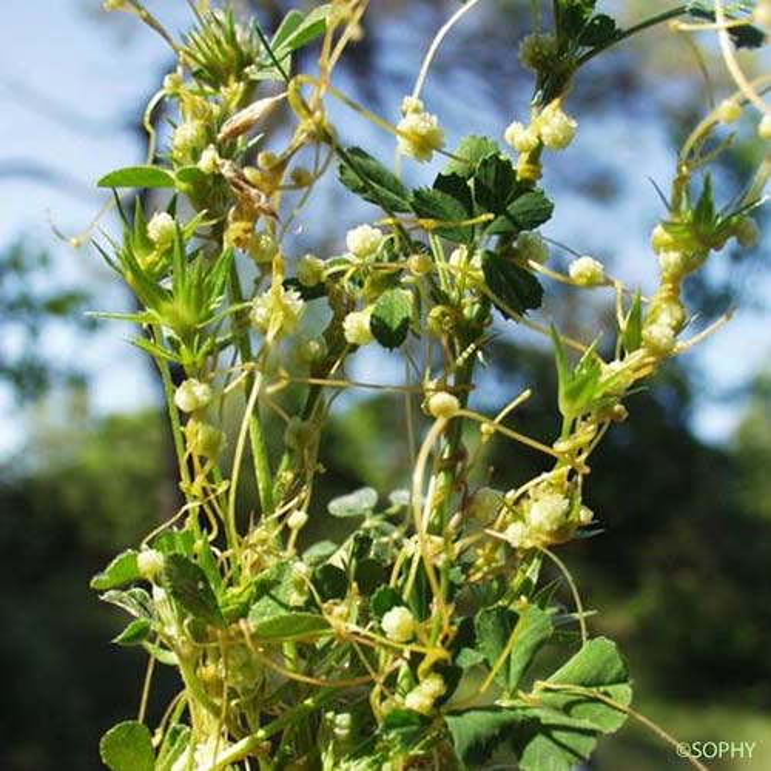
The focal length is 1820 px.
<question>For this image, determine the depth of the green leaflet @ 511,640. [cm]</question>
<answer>26.5 cm</answer>
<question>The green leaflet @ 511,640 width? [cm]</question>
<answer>1.0 cm</answer>
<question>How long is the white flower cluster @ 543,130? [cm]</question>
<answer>1.1 cm</answer>
